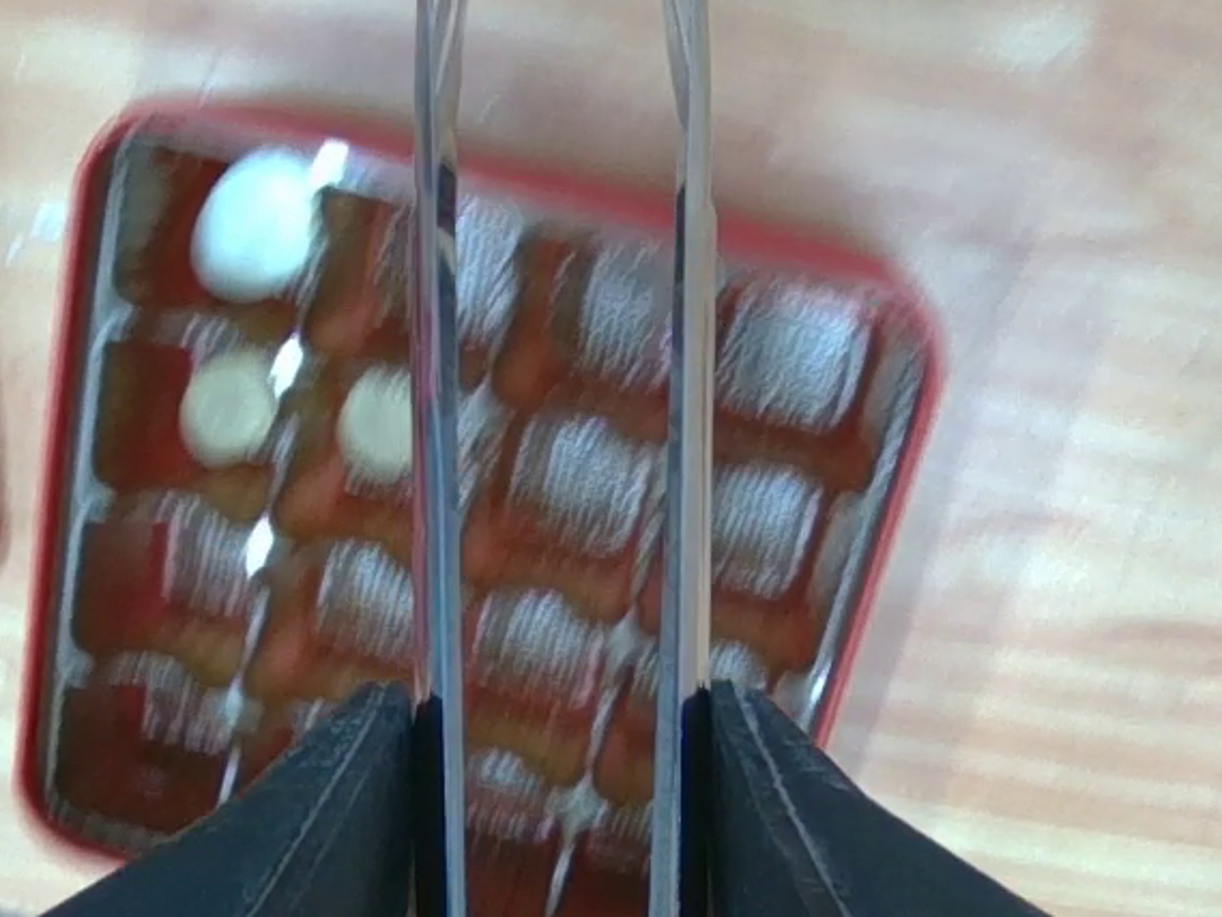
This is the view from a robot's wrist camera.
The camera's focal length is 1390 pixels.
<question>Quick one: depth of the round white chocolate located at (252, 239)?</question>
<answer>12.1 inches</answer>
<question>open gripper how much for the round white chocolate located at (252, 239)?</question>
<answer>1.1 inches</answer>
